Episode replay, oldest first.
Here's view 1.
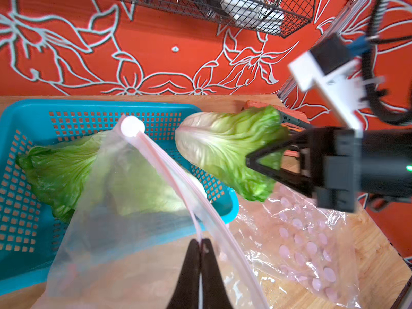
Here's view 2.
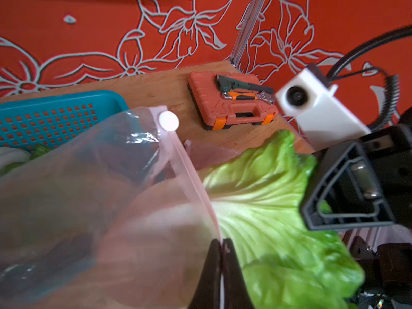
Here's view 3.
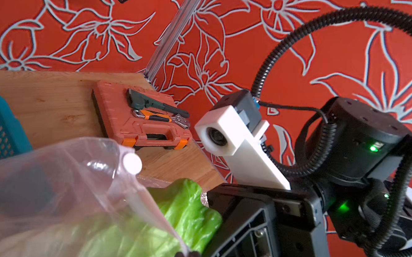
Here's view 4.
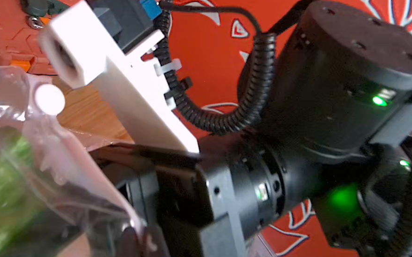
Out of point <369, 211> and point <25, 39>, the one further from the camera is point <25, 39>.
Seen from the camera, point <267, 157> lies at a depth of nineteen centimetres.
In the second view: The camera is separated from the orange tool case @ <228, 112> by forty-nine centimetres.
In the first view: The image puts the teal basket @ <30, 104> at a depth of twenty-seven centimetres.
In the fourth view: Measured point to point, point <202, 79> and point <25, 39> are forty-two centimetres apart.
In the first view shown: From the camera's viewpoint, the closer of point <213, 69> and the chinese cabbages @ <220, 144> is the chinese cabbages @ <220, 144>.
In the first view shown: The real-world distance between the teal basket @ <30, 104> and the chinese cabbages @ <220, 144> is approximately thirty-one centimetres.
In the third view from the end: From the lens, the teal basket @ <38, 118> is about thirty-one centimetres away.
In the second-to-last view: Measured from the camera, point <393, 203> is eighteen centimetres away.
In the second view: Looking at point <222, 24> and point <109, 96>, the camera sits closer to point <109, 96>.
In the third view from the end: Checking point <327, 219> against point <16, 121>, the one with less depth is point <327, 219>.
